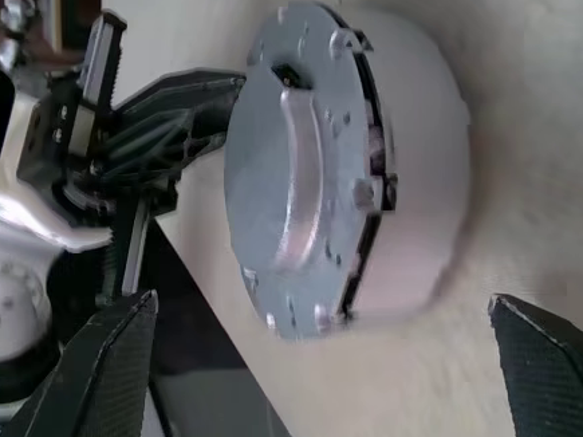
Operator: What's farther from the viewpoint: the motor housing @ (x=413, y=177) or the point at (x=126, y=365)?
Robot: The motor housing @ (x=413, y=177).
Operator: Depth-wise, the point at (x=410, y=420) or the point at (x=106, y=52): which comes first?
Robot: The point at (x=410, y=420).
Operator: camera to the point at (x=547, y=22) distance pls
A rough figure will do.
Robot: ~11 cm.
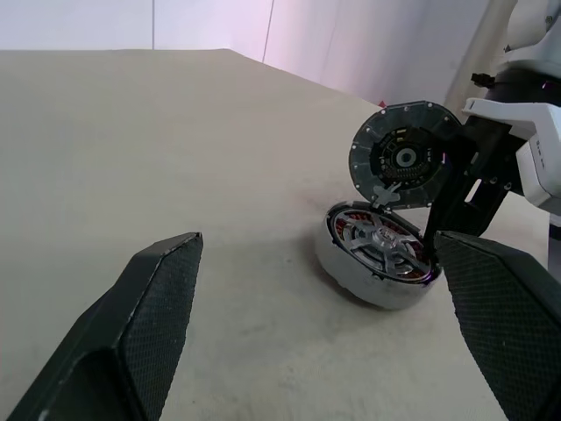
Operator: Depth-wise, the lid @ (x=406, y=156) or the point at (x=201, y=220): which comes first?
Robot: The lid @ (x=406, y=156).
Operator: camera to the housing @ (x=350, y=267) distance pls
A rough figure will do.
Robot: ~24 cm.
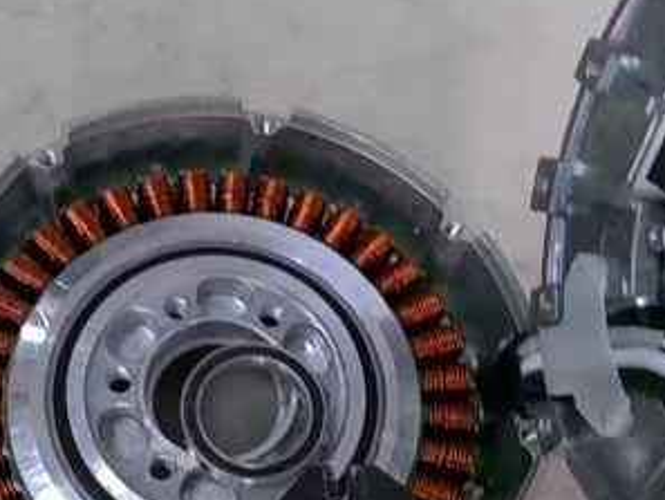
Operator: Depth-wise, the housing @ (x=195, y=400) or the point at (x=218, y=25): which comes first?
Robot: The housing @ (x=195, y=400).
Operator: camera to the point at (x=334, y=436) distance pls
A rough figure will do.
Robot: ~12 cm.
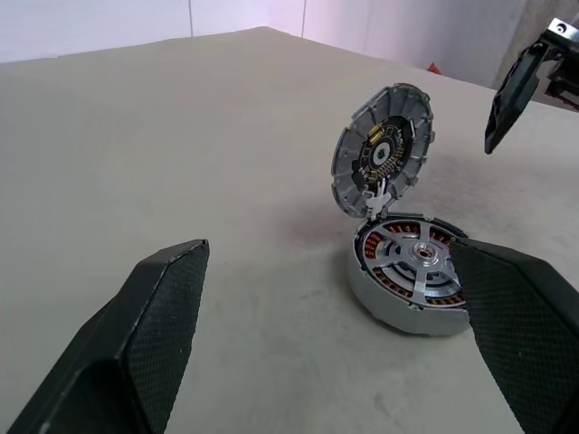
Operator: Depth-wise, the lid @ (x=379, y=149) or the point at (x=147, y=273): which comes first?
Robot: The point at (x=147, y=273).
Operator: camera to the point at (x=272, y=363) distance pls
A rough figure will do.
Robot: ~20 cm.
